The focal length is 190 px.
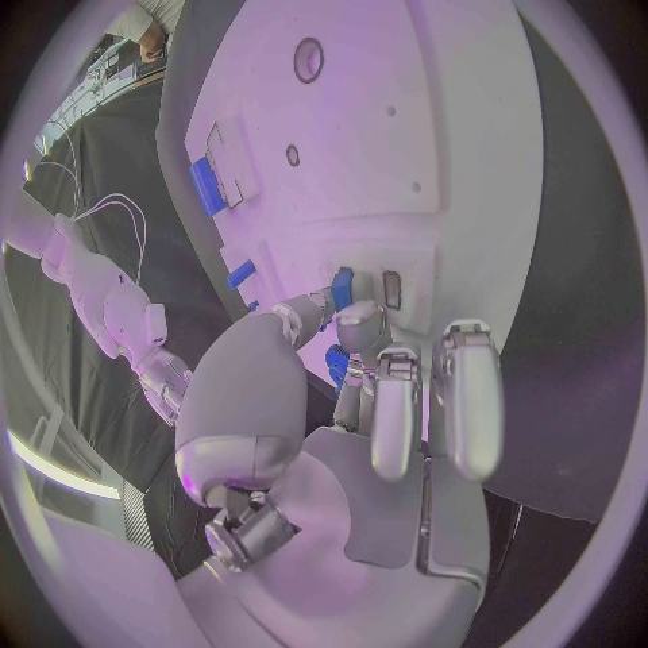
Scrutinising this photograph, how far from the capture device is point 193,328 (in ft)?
3.06

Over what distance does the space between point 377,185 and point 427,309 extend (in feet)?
0.22

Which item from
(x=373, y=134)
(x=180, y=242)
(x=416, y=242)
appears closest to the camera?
(x=373, y=134)

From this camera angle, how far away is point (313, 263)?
0.16 m

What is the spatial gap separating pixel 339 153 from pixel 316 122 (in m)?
0.02

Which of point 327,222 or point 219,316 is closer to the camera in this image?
point 327,222

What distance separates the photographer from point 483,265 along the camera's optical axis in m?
0.07

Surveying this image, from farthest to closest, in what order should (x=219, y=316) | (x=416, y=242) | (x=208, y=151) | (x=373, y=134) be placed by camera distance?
(x=219, y=316), (x=208, y=151), (x=416, y=242), (x=373, y=134)

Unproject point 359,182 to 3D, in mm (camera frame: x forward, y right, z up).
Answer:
(88, 18, 63)

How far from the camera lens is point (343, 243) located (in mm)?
123

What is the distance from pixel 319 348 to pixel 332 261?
0.15 m

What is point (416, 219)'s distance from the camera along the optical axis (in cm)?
8.5

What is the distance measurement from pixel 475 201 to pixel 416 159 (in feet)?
0.10

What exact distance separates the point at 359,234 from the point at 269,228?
0.11 m

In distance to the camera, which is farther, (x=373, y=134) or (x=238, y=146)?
(x=238, y=146)

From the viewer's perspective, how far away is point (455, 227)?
0.07 metres

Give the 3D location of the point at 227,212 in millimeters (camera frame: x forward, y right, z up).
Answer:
(219, -141, 130)

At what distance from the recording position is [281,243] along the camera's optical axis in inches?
6.89

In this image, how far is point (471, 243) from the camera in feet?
0.23

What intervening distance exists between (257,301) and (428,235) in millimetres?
267

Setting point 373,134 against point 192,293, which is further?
point 192,293

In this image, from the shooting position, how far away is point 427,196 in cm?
7.0

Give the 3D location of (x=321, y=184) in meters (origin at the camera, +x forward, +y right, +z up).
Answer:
(0.103, -0.003, 0.073)
